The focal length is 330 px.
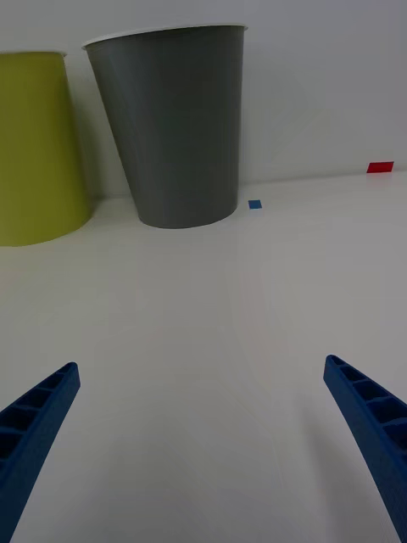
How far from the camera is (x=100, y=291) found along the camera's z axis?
1.143ft

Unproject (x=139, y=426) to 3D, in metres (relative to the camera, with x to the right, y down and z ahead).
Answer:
(-0.040, 0.097, 0.209)

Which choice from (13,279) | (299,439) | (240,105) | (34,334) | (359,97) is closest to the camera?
(299,439)

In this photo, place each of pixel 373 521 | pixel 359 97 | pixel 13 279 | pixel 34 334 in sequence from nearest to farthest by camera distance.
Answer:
pixel 373 521, pixel 34 334, pixel 13 279, pixel 359 97

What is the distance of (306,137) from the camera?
57.3 cm

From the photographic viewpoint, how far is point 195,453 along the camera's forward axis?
7.51 inches

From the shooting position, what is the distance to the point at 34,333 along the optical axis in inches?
11.78

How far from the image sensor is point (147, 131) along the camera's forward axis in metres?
0.394

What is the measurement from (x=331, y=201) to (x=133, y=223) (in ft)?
0.987

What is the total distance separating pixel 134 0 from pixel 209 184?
0.953ft

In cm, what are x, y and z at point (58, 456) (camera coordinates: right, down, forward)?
(-8.6, 11.0, 19.7)

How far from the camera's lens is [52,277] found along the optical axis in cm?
38.6

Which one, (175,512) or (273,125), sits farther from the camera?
(273,125)

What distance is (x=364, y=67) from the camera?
1.697 ft

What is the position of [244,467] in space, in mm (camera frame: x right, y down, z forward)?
(23, 107, 181)

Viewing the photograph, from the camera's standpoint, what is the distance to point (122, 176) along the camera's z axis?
60.1cm

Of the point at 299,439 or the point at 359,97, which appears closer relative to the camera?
the point at 299,439

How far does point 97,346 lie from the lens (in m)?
0.276

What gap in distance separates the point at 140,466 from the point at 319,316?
17.9 cm

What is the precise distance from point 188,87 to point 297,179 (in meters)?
0.309

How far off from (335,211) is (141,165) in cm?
27.4

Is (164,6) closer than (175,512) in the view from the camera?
No

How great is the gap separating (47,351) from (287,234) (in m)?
0.300
